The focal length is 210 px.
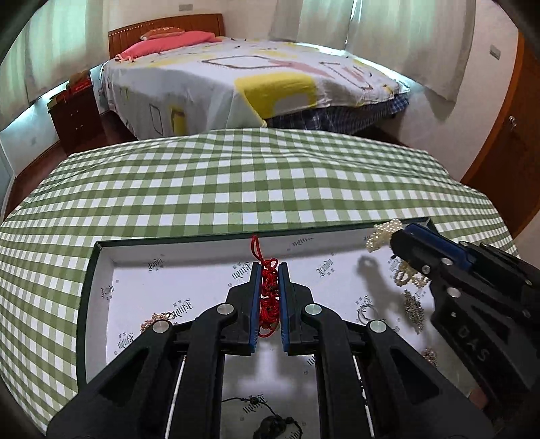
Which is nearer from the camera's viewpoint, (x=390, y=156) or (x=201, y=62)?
(x=390, y=156)

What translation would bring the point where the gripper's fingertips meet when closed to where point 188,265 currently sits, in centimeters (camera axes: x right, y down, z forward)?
(-6.9, 0.5, 3.3)

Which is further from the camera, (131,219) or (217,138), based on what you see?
(217,138)

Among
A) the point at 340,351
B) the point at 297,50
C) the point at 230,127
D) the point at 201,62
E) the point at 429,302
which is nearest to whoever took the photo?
the point at 340,351

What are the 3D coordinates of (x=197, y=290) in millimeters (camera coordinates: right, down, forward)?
(-58, 58, 152)

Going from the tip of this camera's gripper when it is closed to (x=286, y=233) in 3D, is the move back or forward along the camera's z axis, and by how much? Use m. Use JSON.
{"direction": "forward", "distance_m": 0.029}

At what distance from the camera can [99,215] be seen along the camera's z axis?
187mm

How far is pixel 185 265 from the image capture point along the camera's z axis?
16.3 centimetres

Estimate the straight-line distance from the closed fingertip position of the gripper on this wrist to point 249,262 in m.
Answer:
0.046

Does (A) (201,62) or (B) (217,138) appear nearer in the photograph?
(B) (217,138)

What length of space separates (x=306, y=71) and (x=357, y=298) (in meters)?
0.536

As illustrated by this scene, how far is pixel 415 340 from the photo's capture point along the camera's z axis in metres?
0.131

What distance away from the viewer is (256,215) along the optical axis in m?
0.208

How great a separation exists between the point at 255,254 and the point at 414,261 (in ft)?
0.358

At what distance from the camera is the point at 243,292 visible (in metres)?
0.093

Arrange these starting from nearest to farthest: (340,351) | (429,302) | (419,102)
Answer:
(340,351) < (429,302) < (419,102)

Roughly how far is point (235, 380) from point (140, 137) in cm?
103.5

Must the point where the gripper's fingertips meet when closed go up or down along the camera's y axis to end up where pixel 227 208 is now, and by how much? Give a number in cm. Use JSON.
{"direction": "up", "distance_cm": 4.5}

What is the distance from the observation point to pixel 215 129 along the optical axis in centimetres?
36.3

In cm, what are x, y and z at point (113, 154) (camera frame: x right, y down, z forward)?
(-29.8, -12.2, 29.9)

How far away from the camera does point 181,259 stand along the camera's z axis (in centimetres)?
16.0

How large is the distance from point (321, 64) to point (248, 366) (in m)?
0.920

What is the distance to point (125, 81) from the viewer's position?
0.659m

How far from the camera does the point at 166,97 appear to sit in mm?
444

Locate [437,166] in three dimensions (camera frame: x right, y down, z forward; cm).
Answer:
(40.9, -12.7, 37.9)

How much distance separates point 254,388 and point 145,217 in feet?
0.622

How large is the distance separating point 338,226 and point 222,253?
97 mm
